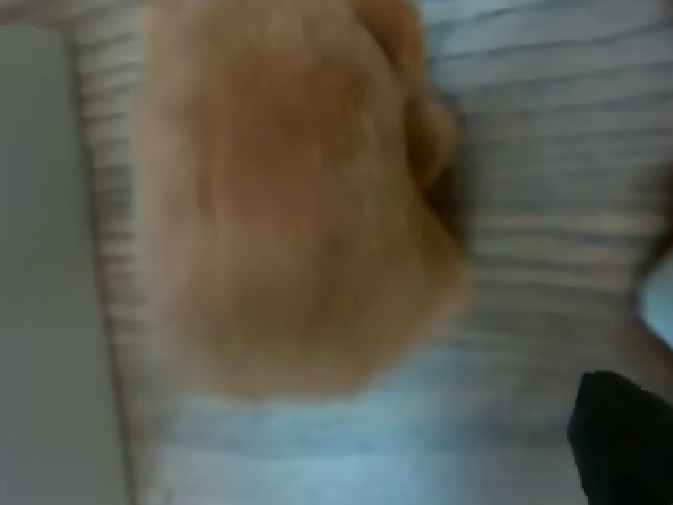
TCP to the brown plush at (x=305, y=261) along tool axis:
0.032 m.
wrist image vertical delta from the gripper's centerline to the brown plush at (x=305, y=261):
Up by 0.007 m.
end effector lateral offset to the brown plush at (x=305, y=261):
Right by 0.006 m.
